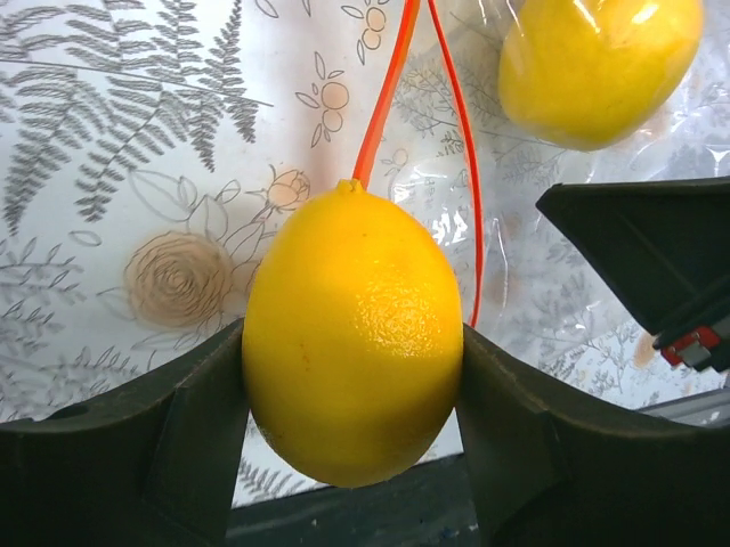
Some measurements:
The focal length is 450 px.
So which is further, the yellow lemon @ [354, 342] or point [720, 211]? point [720, 211]
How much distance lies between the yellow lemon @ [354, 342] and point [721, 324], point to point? ~14 cm
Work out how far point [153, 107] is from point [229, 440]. ~11 cm
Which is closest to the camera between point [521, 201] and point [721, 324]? point [721, 324]
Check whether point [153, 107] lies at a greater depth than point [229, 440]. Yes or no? yes
